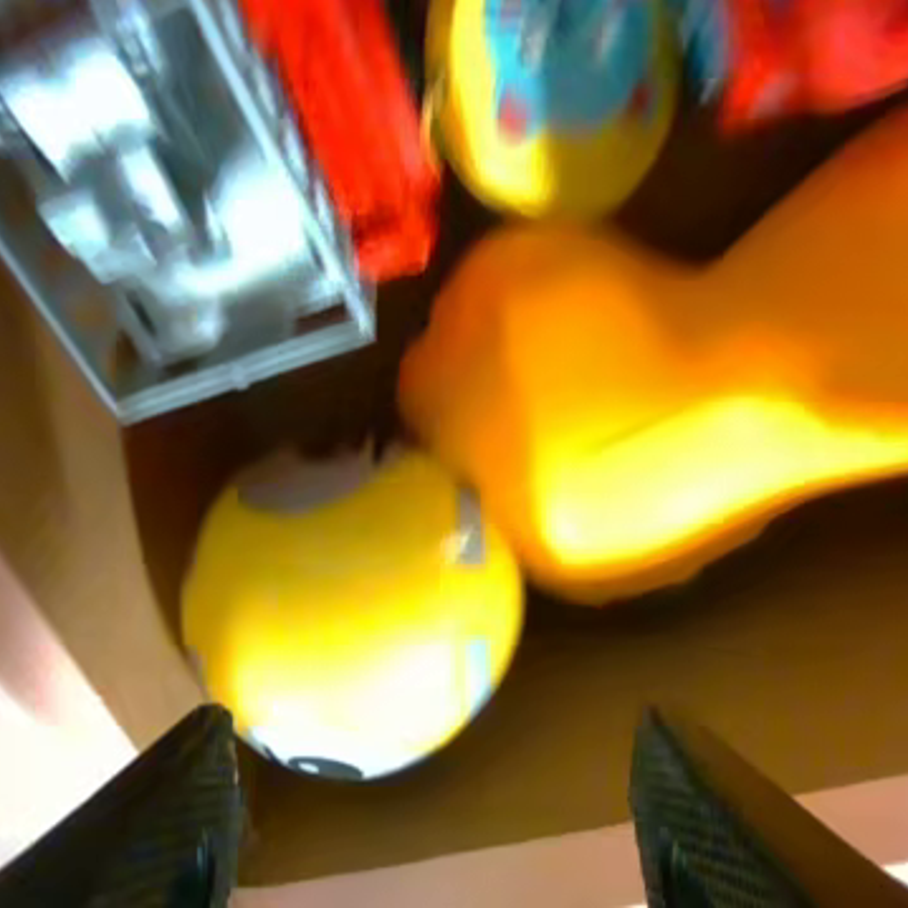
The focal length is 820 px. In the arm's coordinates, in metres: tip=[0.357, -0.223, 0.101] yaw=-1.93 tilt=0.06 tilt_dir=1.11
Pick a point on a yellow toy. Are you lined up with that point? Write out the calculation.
Yellow toy: at (352, 595)
Spot straight below the gripper: (451, 565)
Gap right in the picture: about -0.015 m
Gap up in the picture: about -0.005 m
Picture right, in the arm's axes = (cos(yaw), sin(yaw)) = (cos(-1.93), sin(-1.93)) = (-0.352, -0.936)
Picture up, in the arm's axes = (-sin(yaw), cos(yaw)) = (0.936, -0.352)
Move = gap right * picture right + gap up * picture up = -0.015 * (-0.352, -0.936) + (-0.005) * (0.936, -0.352) = (0.001, 0.016) m
Goal = tip + move = (0.357, -0.223) + (0.001, 0.016) = (0.358, -0.207) m
Distance to move = sqrt(0.001^2 + 0.016^2) = 0.016 m
Lined up (within 0.02 m)? 0.016 < 0.02, so yes
